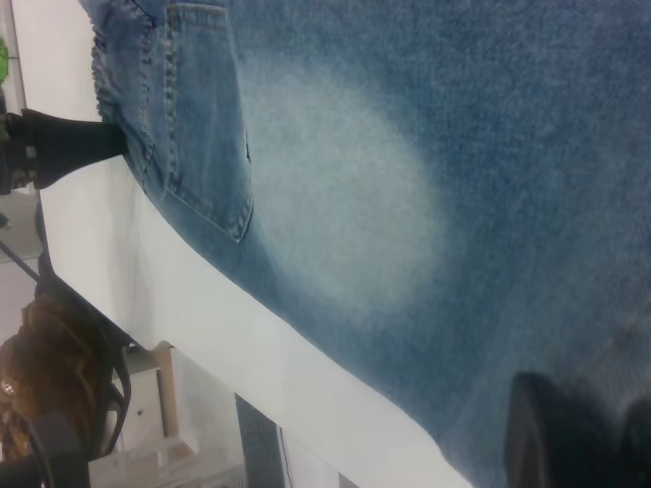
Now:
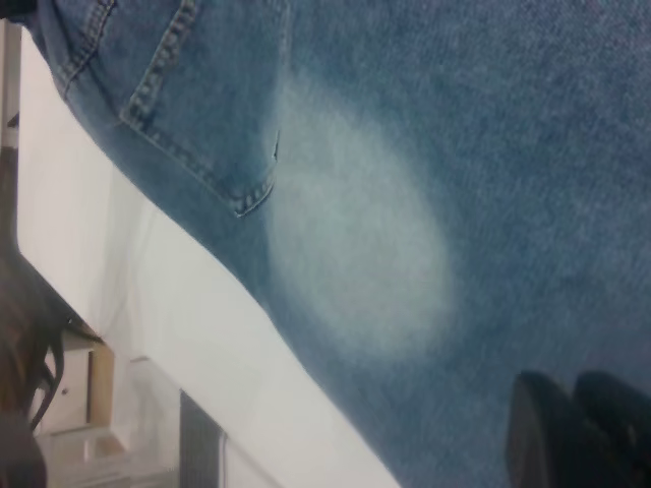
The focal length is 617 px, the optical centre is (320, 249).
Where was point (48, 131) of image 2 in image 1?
hidden
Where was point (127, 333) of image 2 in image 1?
[147, 325]
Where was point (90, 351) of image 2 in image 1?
[157, 370]
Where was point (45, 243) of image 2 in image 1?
[72, 260]
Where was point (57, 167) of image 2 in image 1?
[69, 186]
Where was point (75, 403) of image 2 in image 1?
[152, 421]
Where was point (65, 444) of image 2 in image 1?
[139, 456]
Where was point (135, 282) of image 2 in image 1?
[145, 275]
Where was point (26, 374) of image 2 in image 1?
[95, 396]
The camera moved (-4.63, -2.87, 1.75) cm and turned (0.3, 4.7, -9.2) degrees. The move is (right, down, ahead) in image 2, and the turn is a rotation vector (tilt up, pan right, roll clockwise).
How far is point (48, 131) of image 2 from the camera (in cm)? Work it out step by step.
In image 1: hidden, so can't triangulate
Depth ≈ 67.7 cm
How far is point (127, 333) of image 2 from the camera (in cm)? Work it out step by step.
In image 1: (147, 325)
Lens distortion: small
Corrected for the turn = (147, 325) rotated by (-0.3, -4.7, 9.2) degrees = (80, 297)
Disparity in x = 80 − 127 = -47 px
Pixels from centre = 80 − 320 = -240 px
Depth = (focal length × move right − pixels from centre × move ahead) / disparity = (617 × (-4.63) − (-240) × 1.75) / (-47) = (-2856.71 − (-420)) / (-47) = -2436.71 / (-47) = 51.8 cm
